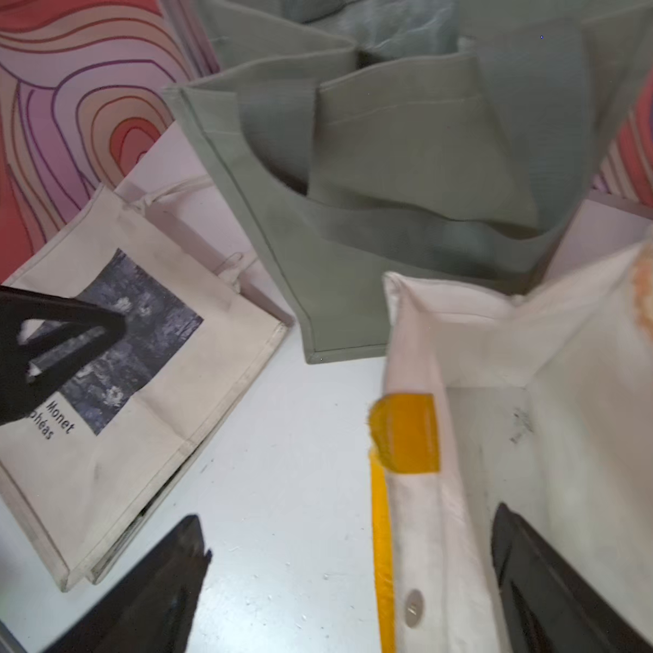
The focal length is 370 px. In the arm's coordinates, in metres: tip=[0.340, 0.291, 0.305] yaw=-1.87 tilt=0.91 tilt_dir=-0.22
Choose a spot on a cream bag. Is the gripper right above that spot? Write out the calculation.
Cream bag: at (490, 413)
Where the gripper would land: (388, 519)
Offset right in the picture ~ 0.109 m
Offset up in the picture ~ 0.093 m
Picture right, in the arm's axes = (cos(yaw), sin(yaw)) = (cos(-1.87), sin(-1.87)) = (-0.295, -0.956)
Picture up, in the arm's axes = (-sin(yaw), cos(yaw)) = (0.956, -0.295)
Move = offset right * picture right + offset up * picture up = 0.109 * (-0.295, -0.956) + 0.093 * (0.956, -0.295) = (0.057, -0.132) m
New position = tip + move = (0.340, 0.291) + (0.057, -0.132) = (0.397, 0.159) m
Length of the move = sqrt(0.057**2 + (-0.132)**2) = 0.144 m
Lined up (within 0.02 m)? 0.144 >= 0.02, so no
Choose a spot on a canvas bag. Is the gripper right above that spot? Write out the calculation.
Canvas bag: at (80, 466)
Where the gripper would land: (388, 519)
Offset right in the picture ~ -0.327 m
Offset up in the picture ~ 0.046 m
Picture right, in the arm's axes = (cos(yaw), sin(yaw)) = (cos(-1.87), sin(-1.87)) = (-0.295, -0.956)
Picture up, in the arm's axes = (-sin(yaw), cos(yaw)) = (0.956, -0.295)
Move = offset right * picture right + offset up * picture up = -0.327 * (-0.295, -0.956) + 0.046 * (0.956, -0.295) = (0.140, 0.299) m
New position = tip + move = (0.340, 0.291) + (0.140, 0.299) = (0.480, 0.590) m
Length of the move = sqrt(0.140**2 + 0.299**2) = 0.330 m
Lined up (within 0.02 m)? 0.330 >= 0.02, so no
